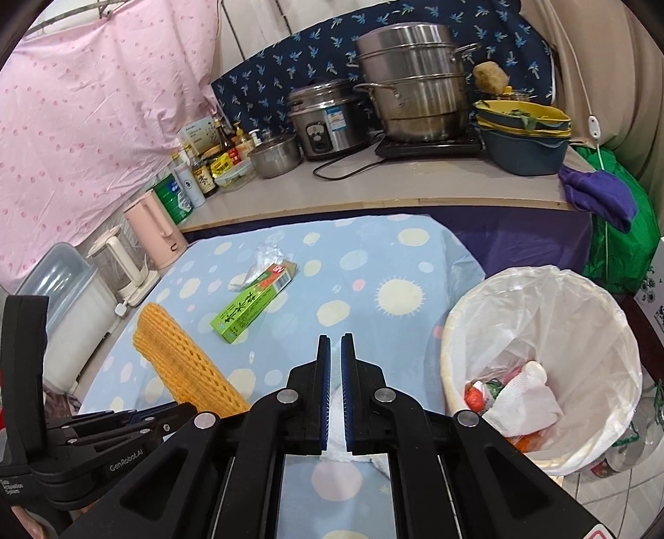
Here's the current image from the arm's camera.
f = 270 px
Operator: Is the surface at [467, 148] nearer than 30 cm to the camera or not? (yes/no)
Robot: No.
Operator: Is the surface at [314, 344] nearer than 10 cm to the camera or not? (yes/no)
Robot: No.
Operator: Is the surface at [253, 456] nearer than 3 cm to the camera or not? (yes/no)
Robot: No.
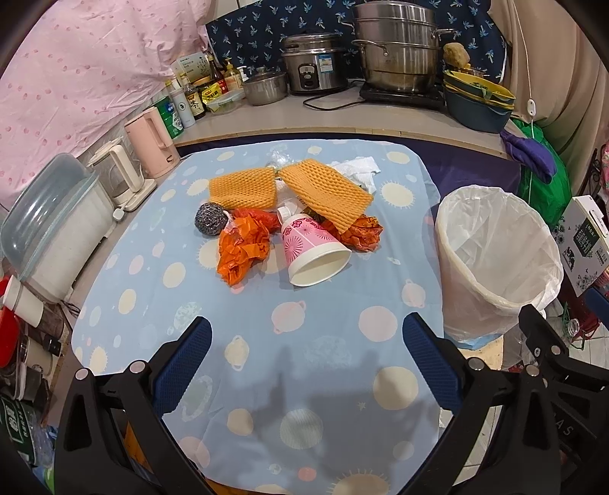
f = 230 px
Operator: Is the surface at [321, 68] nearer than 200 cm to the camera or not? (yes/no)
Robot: Yes.
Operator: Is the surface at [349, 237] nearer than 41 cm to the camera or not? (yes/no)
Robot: Yes.
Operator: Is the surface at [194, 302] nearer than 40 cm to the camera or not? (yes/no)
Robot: Yes.
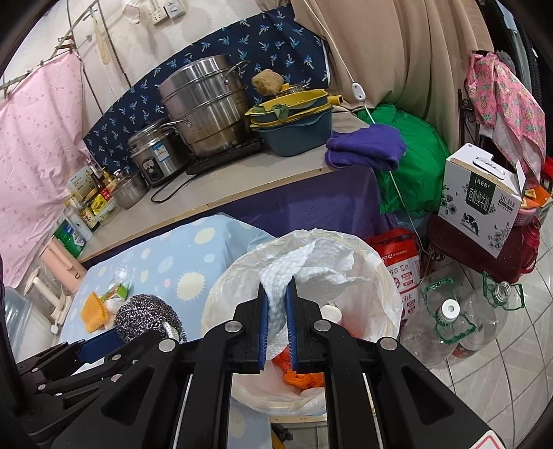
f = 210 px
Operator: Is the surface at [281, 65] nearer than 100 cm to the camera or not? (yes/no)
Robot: Yes.
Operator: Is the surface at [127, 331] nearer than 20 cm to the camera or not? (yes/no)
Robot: Yes.
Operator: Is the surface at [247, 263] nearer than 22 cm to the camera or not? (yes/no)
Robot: No.
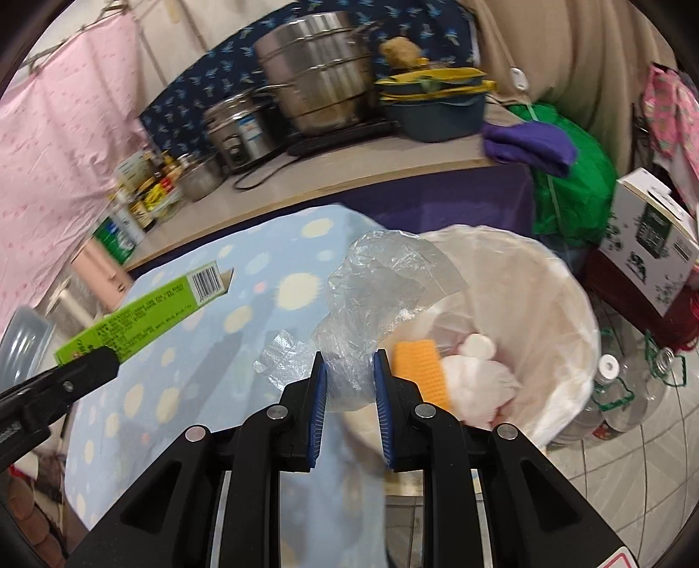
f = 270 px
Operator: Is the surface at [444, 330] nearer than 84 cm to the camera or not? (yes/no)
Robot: Yes.
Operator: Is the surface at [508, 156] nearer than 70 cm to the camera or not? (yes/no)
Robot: Yes.
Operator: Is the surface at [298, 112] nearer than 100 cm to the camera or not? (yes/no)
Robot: Yes.
